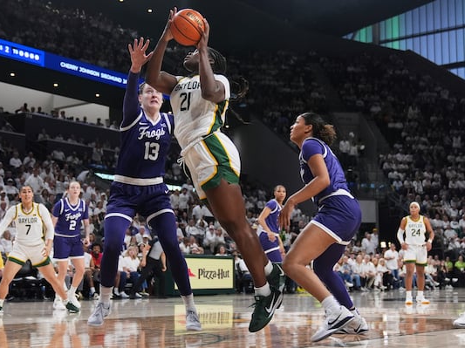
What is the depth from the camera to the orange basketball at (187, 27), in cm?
456.6
